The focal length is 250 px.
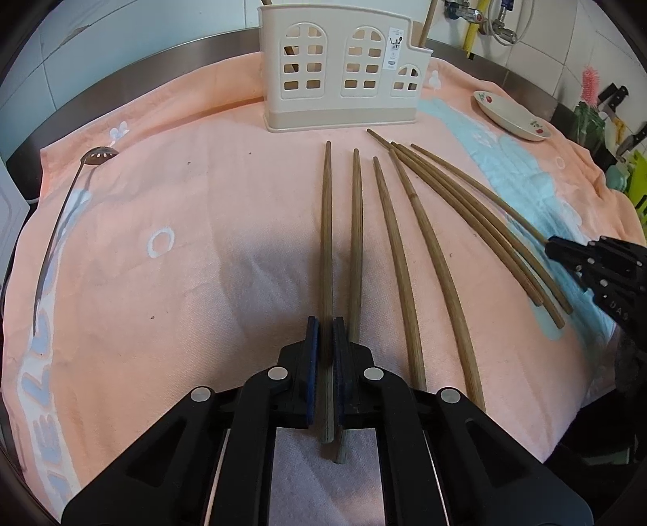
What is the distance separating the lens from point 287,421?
6.1cm

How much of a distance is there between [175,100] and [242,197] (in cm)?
22.3

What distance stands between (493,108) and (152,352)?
65.2 cm

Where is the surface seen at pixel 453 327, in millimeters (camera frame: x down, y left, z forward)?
(39, -76, 131)

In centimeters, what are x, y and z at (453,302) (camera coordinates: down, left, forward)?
(2.5, -7.8, 13.8)

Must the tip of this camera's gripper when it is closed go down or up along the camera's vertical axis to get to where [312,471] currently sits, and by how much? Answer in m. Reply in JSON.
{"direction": "down", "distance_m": 0.065}

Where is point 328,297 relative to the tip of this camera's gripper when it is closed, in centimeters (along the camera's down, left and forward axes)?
(-1.5, -0.1, 0.7)

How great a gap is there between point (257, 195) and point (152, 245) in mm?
90

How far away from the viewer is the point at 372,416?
6.2 centimetres

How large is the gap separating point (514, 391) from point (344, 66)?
30.4 cm

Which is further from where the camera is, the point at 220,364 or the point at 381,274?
the point at 381,274

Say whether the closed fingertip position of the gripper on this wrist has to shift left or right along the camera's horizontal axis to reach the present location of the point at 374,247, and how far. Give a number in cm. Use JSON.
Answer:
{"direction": "right", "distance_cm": 3.2}

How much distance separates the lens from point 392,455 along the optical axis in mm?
42

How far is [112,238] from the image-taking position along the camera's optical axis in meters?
0.151

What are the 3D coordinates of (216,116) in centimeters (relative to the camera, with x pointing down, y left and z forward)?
(-19.0, 14.3, 26.2)

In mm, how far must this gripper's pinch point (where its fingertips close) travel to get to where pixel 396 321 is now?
39

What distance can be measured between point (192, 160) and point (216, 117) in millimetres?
103

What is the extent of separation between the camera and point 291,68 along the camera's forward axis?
0.602 ft

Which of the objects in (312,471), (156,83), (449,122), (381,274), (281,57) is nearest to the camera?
(312,471)

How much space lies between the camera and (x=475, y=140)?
27.7 cm

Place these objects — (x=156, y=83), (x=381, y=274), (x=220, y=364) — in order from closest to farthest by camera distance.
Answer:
(x=220, y=364), (x=381, y=274), (x=156, y=83)

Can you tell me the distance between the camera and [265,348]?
0.121 metres

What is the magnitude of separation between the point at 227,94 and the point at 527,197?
398 mm

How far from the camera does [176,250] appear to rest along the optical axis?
0.150m

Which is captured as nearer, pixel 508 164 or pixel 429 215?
pixel 429 215

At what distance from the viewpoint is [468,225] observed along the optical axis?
0.583 feet

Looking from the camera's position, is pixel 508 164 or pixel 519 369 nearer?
pixel 519 369
